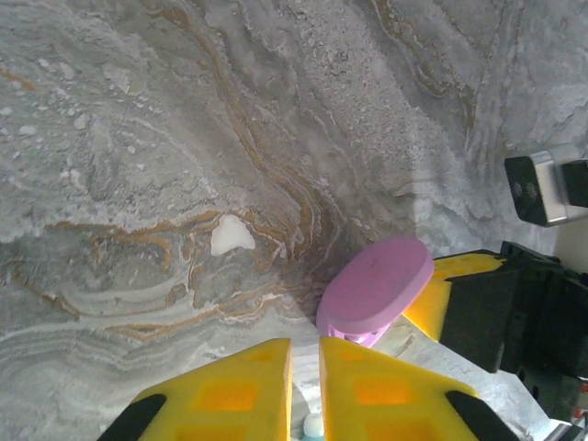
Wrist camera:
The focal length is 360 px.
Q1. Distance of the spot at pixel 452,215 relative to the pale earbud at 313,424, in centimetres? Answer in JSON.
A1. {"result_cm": 16.6}

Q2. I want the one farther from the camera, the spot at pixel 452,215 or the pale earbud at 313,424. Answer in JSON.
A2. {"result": "spot at pixel 452,215"}

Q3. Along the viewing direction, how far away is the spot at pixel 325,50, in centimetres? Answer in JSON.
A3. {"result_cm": 18.2}

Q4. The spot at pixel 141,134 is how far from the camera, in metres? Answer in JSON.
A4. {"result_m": 0.137}

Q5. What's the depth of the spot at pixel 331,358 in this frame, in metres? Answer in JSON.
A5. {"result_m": 0.076}

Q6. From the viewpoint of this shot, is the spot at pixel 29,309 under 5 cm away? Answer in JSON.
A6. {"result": false}

